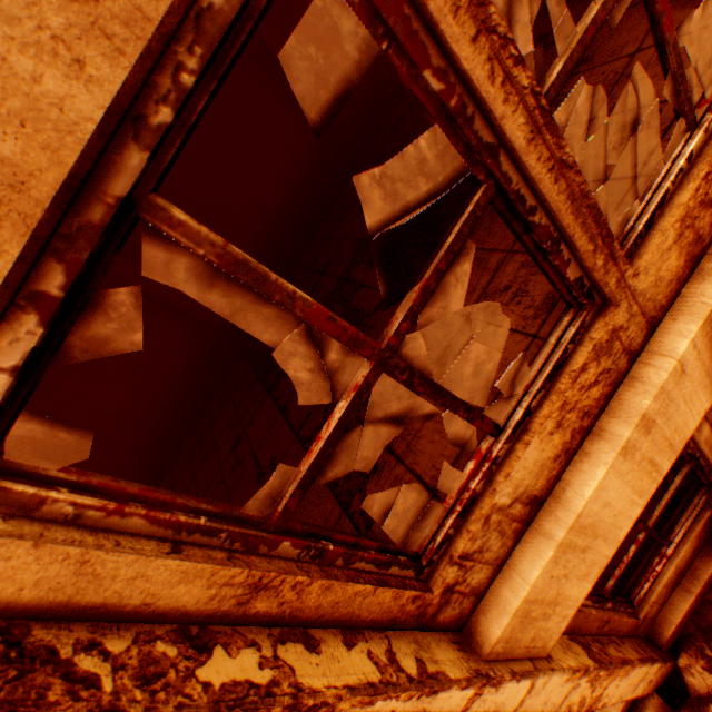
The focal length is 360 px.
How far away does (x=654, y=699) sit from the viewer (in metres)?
3.23

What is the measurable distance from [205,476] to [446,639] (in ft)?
13.2

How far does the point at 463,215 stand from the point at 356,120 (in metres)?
7.54

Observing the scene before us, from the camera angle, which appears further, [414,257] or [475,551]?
[414,257]

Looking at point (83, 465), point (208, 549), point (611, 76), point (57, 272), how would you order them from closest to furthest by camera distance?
point (57, 272) < point (208, 549) < point (611, 76) < point (83, 465)

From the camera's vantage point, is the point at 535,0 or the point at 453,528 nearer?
the point at 453,528

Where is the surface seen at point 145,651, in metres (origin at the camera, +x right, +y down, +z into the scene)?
(-0.48, 0.68, 0.82)

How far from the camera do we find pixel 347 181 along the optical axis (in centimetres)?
589

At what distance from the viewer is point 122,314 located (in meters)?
7.11

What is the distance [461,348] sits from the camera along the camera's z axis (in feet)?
8.17

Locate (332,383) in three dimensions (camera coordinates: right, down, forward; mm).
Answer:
(-235, 268, 3498)

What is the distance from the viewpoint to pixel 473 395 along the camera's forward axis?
2244 millimetres

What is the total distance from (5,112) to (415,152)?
4.70 m

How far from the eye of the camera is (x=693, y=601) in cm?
328

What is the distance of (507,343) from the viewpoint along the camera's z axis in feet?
7.32

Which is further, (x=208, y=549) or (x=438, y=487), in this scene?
(x=438, y=487)

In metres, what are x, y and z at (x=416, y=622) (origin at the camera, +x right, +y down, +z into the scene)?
(0.25, 1.08, 1.45)

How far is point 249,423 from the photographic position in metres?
4.46

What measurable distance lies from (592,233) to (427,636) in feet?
5.49

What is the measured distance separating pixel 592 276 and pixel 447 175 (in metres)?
2.83

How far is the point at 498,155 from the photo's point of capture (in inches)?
39.4

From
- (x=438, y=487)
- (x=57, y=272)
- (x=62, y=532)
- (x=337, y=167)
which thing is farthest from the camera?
(x=337, y=167)

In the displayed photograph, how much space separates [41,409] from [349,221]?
7026mm
